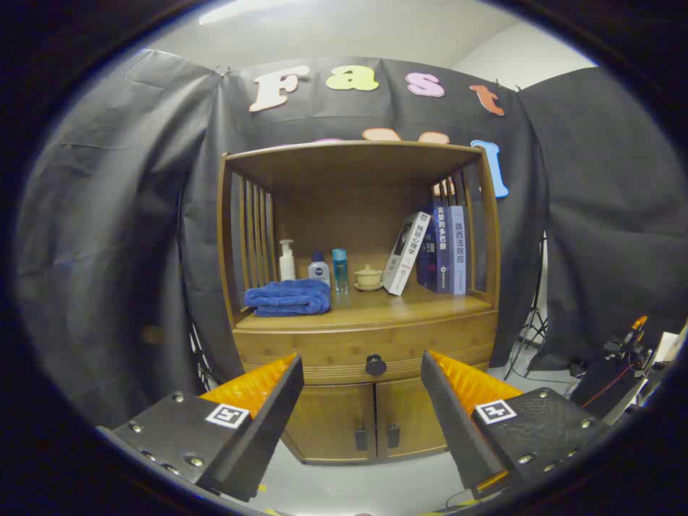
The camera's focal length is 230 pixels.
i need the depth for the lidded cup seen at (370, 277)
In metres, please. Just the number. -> 0.66
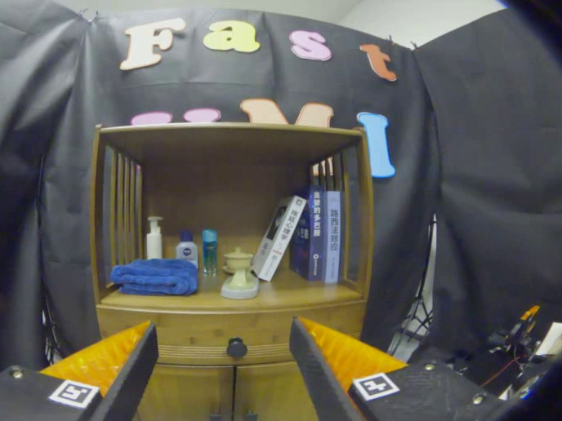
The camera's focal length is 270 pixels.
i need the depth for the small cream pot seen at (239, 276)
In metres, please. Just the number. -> 0.53
